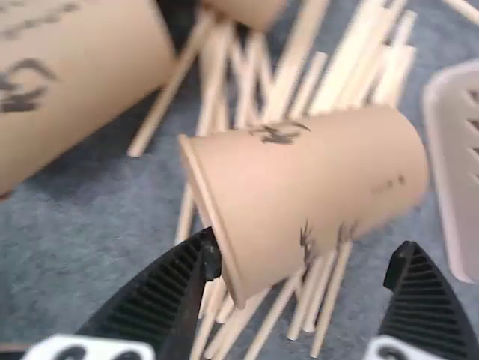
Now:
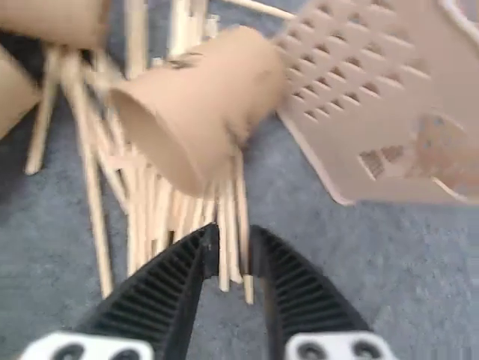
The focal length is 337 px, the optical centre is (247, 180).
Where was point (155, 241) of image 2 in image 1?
hidden
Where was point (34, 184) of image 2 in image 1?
[131, 168]
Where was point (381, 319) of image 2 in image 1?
out of view
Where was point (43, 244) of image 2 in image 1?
[123, 233]
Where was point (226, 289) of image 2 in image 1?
[294, 337]
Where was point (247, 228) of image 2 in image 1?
[341, 278]
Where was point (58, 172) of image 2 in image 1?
[159, 158]
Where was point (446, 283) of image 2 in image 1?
out of view
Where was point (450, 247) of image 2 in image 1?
out of view
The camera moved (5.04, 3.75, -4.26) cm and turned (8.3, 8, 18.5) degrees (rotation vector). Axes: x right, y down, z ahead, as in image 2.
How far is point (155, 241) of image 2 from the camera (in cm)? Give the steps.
Match in image 1: hidden, so can't triangulate
Depth by eye ≈ 22.0 cm
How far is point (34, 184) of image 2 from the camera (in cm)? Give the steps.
Match in image 1: (131, 168)
Lens distortion: small
Corrected for the turn = (131, 168) rotated by (-8.3, -8, -18.5) degrees = (85, 265)
Disparity in y = 265 - 184 = 81 px
Pixels from centre = 265 - 180 = 85 px
Depth = (focal length · move down - pixels from centre · move ahead) / disparity = (337 · 3.75 - 85 · (-4.26)) / 81 = (1263.75 - (-362.1)) / 81 = 1625.85 / 81 = 20.1 cm
